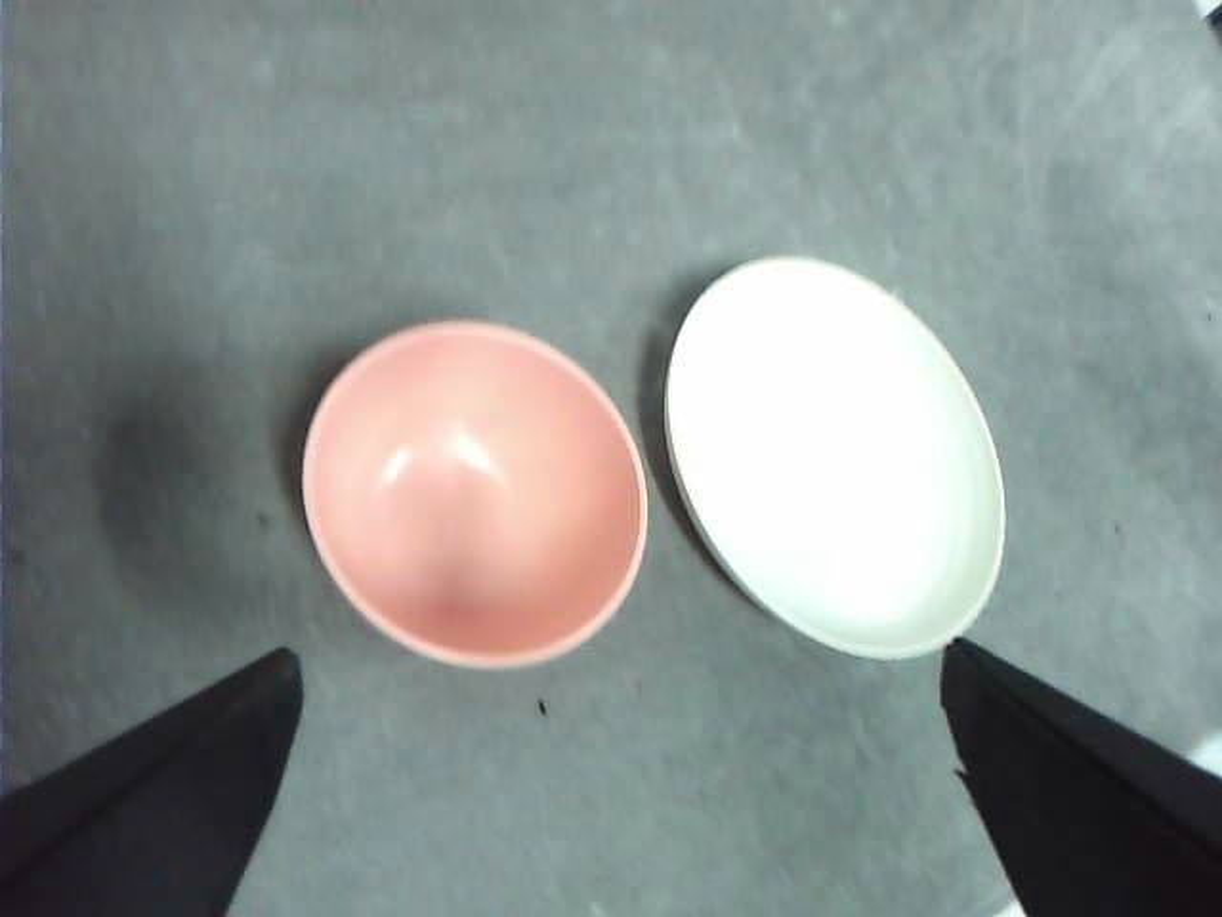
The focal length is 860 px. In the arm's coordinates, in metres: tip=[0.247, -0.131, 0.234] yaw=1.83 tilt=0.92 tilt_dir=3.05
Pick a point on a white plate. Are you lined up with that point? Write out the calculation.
White plate: pixel (837, 472)
Where the gripper would land if lowered straight down: (372, 814)
Error right in the image ≈ 0.208 m
Error up in the image ≈ 0.166 m
Image right, in the arm's axes = (cos(yaw), sin(yaw)) = (cos(1.83), sin(1.83)) = (-0.256, 0.967)
Image up, in the arm's axes = (-sin(yaw), cos(yaw)) = (-0.967, -0.256)
Move = error right × image right + error up × image up = 0.208 × (-0.256, 0.967) + 0.166 × (-0.967, -0.256) = (-0.214, 0.159) m
New position = tip + move = (0.247, -0.131) + (-0.214, 0.159) = (0.033, 0.028) m
Length of the move = √((-0.214)² + 0.159²) = 0.267 m
Lined up (within 0.02 m)? 0.267 ≥ 0.02, so no
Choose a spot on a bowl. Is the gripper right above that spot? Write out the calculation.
Bowl: pixel (472, 478)
Where the gripper would land if lowered straight down: (372, 814)
Error right in the image ≈ 0.021 m
Error up in the image ≈ 0.125 m
Image right, in the arm's axes = (cos(yaw), sin(yaw)) = (cos(1.83), sin(1.83)) = (-0.256, 0.967)
Image up, in the arm's axes = (-sin(yaw), cos(yaw)) = (-0.967, -0.256)
Move = error right × image right + error up × image up = 0.021 × (-0.256, 0.967) + 0.125 × (-0.967, -0.256) = (-0.126, -0.012) m
New position = tip + move = (0.247, -0.131) + (-0.126, -0.012) = (0.121, -0.143) m
Length of the move = √((-0.126)² + (-0.012)²) = 0.127 m
Lined up (within 0.02 m)? 0.127 ≥ 0.02, so no
